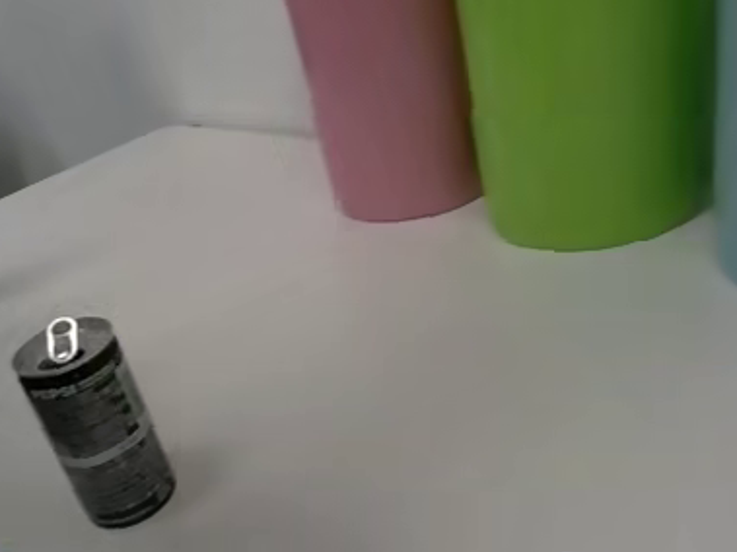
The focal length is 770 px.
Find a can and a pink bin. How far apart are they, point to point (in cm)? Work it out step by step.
Can: pixel (80, 385), depth ≈ 36.1 cm
Pink bin: pixel (376, 30), depth ≈ 58.0 cm
Difference across the image ≈ 31.7 cm
Depth difference = 58.0 − 36.1 = 21.9 cm
Distance = √(difference across the image² + depth difference²) = √(31.7² + 21.9²) = 38.5 cm
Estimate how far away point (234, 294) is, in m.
0.62
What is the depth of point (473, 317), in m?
0.50
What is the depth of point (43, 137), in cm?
161.9
